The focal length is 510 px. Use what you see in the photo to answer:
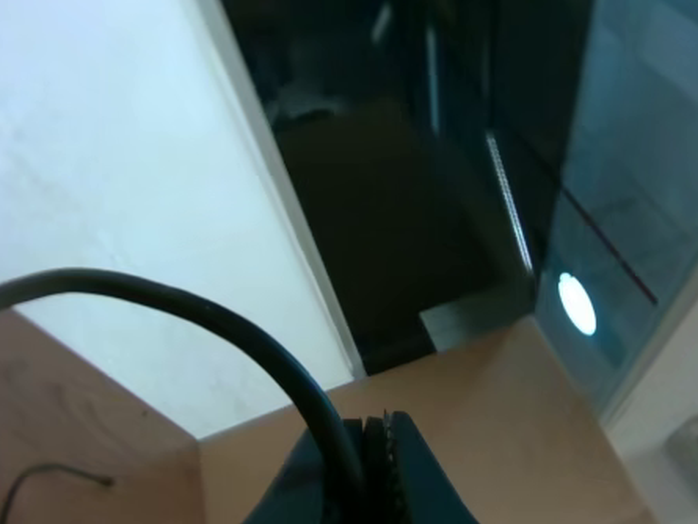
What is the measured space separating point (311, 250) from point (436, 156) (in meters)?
0.24

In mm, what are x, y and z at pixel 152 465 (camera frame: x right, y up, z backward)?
(-329, -341, -864)

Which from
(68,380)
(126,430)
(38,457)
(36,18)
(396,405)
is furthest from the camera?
(396,405)

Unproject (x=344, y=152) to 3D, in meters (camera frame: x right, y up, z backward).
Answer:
(-0.006, 0.147, -0.687)

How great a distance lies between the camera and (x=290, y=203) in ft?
2.24

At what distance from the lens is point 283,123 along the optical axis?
2.013 ft

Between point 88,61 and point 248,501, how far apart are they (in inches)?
33.28

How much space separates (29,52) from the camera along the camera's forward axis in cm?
43.5

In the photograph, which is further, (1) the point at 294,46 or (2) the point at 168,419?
(2) the point at 168,419

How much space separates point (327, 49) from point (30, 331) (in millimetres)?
518

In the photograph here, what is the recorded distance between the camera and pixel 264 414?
110.7 cm

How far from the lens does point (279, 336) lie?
0.92 metres

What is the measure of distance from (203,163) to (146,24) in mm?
167

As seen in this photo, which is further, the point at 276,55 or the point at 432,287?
the point at 432,287

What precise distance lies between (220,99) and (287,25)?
0.10 metres

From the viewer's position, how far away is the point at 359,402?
1072 mm

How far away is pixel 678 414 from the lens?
79.80 inches

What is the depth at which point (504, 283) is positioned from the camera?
1105mm

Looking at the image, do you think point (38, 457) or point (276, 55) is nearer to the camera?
point (276, 55)

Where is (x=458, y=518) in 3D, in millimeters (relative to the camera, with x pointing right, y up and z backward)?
(12, -29, -57)

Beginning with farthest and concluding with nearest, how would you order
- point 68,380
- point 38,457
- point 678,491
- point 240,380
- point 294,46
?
point 678,491 → point 240,380 → point 68,380 → point 38,457 → point 294,46

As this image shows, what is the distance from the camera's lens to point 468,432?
0.99 metres

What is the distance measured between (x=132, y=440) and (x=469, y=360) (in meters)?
0.66
